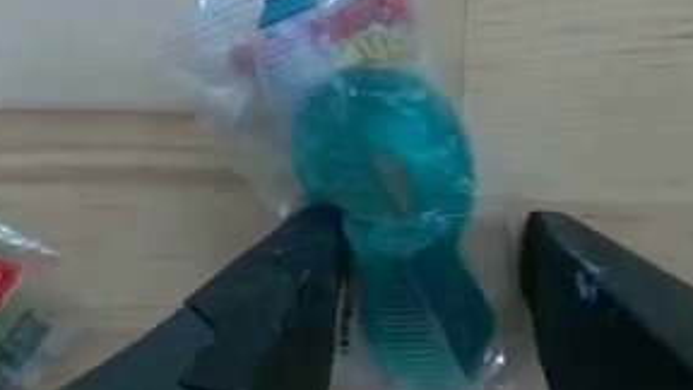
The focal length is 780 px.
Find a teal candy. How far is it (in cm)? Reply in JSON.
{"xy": [381, 145], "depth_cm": 10.0}
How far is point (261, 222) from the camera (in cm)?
11.1
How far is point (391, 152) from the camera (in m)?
0.101
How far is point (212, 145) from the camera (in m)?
0.109
